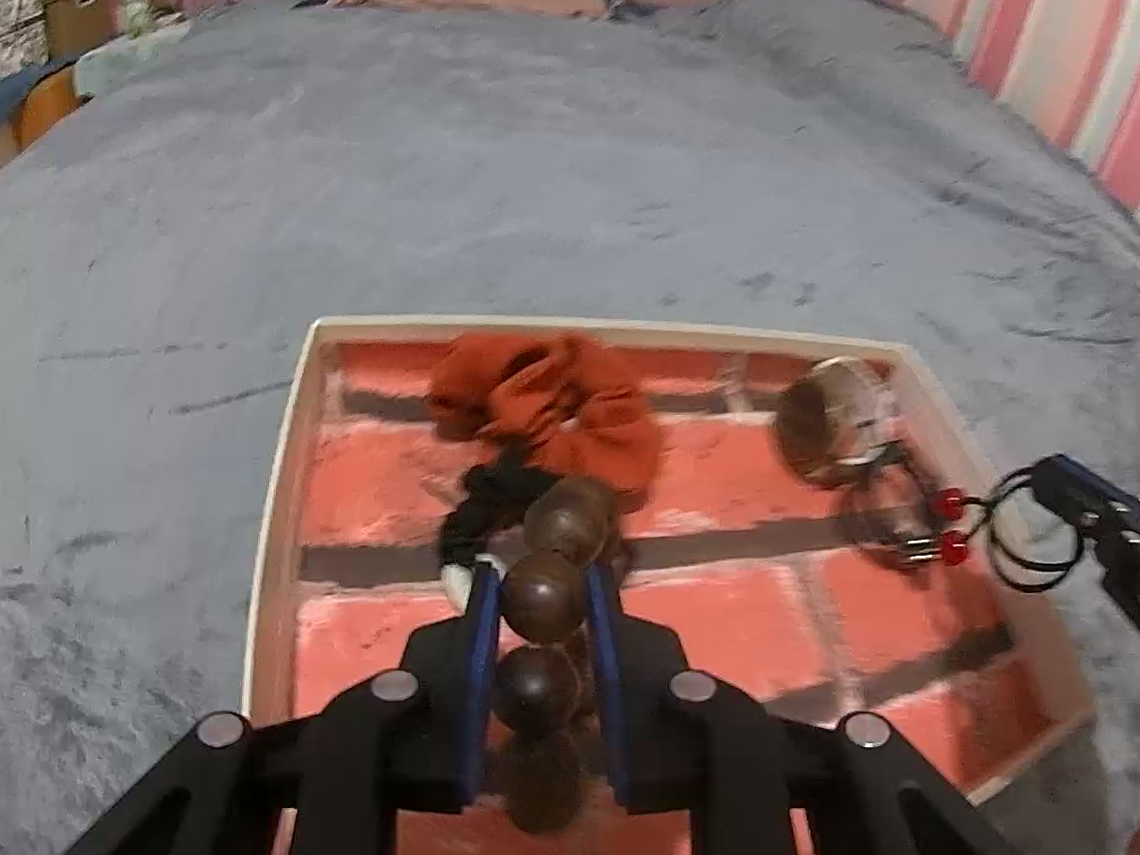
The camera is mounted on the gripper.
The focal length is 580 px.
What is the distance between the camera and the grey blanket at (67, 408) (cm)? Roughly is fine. 23
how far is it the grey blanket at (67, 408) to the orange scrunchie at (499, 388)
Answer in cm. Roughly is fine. 23
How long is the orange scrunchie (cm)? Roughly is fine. 9
